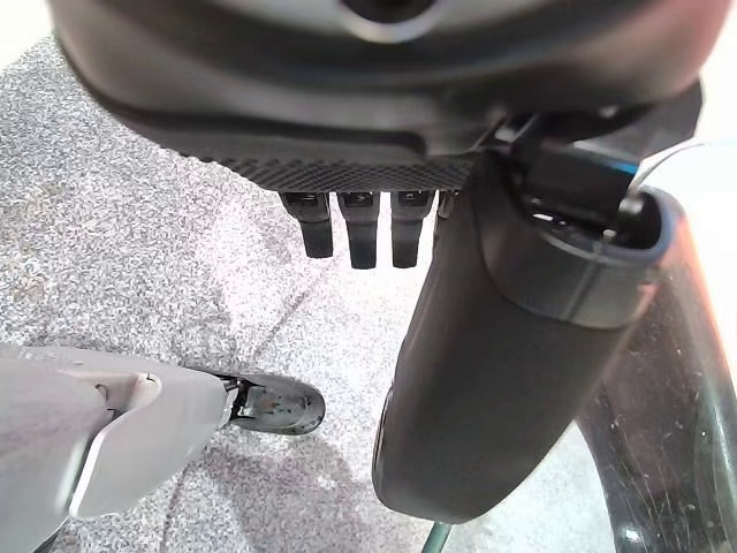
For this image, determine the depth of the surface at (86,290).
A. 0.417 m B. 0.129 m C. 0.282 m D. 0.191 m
A.
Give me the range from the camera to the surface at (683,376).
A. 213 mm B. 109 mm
A.
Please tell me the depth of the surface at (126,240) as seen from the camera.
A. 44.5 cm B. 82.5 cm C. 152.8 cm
A.
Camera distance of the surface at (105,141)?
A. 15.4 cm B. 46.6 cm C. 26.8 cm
B.
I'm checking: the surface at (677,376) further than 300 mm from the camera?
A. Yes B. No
B.
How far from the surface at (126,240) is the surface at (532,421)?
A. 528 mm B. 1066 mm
A.
